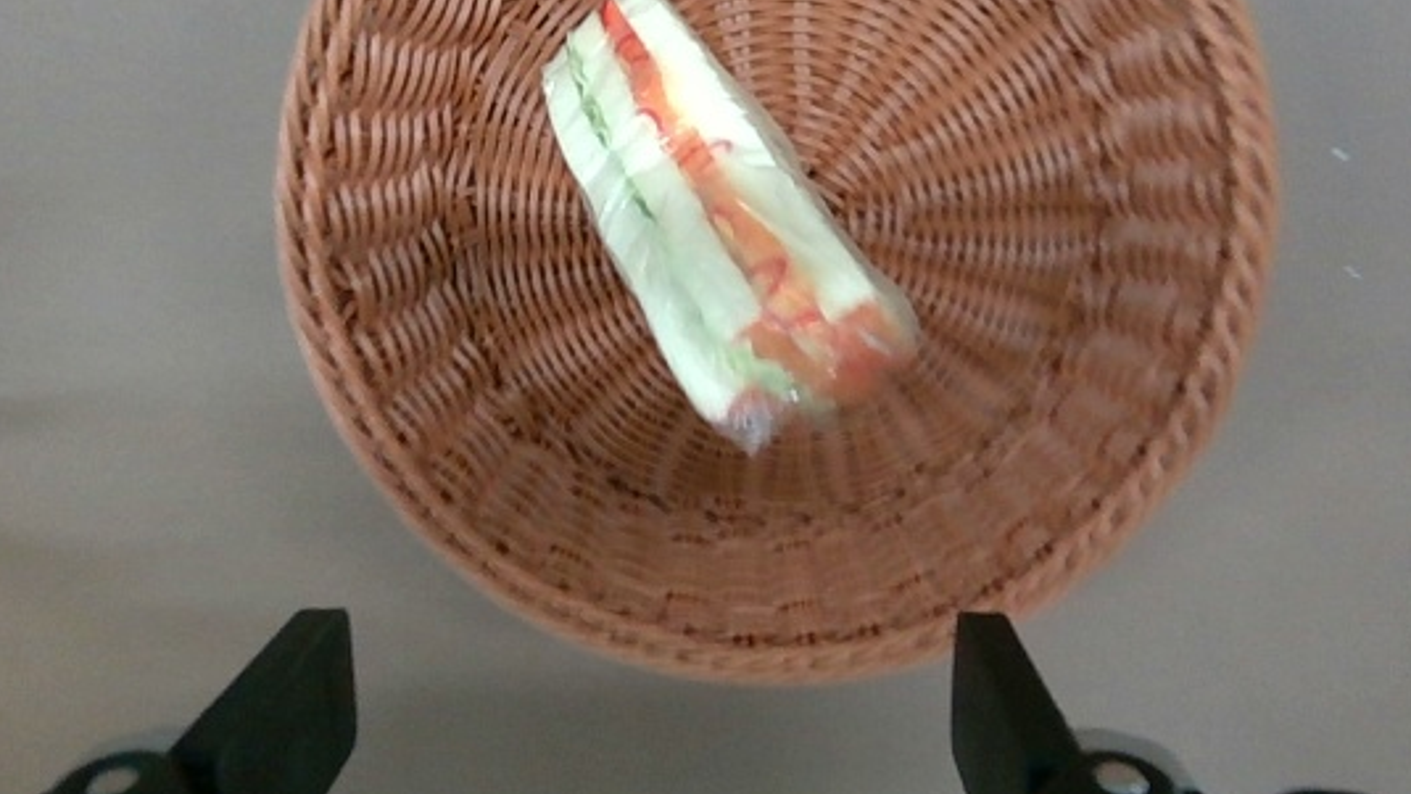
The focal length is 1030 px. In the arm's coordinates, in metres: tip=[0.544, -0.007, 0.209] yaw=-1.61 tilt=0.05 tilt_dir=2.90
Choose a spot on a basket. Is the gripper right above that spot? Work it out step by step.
Basket: at (415, 338)
Where the gripper would land: (705, 322)
Offset right in the image ≈ -0.093 m
Offset up in the image ≈ 0.002 m
Image right, in the arm's axes = (cos(yaw), sin(yaw)) = (cos(-1.61), sin(-1.61)) = (-0.039, -0.999)
Image up, in the arm's axes = (-sin(yaw), cos(yaw)) = (0.999, -0.039)
Move = offset right * image right + offset up * image up = -0.093 * (-0.039, -0.999) + 0.002 * (0.999, -0.039) = (0.006, 0.093) m
Target = tip + move = (0.544, -0.007) + (0.006, 0.093) = (0.550, 0.086) m
Distance to move = sqrt(0.006^2 + 0.093^2) = 0.093 m
Lined up (within 0.02 m)? 0.093 >= 0.02, so no
